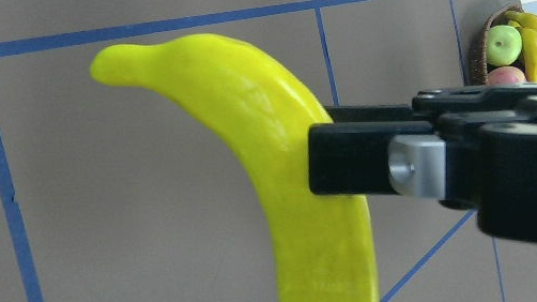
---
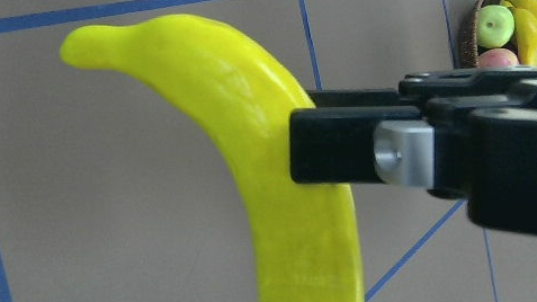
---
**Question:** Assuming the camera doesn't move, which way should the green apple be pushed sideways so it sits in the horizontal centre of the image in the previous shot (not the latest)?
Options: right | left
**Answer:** left

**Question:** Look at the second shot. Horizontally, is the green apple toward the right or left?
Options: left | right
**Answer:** right

